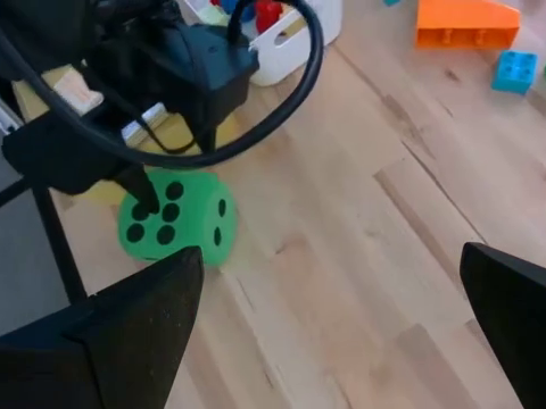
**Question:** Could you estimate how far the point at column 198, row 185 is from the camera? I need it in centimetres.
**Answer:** 32.5 cm.

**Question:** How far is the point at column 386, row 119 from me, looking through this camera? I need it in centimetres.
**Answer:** 36.9 cm.

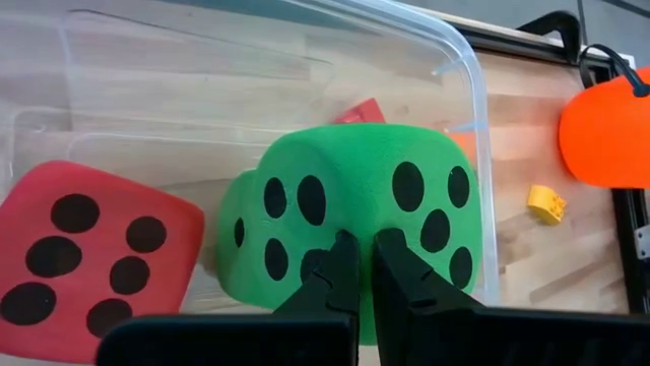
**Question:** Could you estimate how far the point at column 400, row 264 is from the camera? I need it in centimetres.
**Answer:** 7.9 cm.

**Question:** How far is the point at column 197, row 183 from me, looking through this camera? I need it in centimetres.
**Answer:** 24.2 cm.

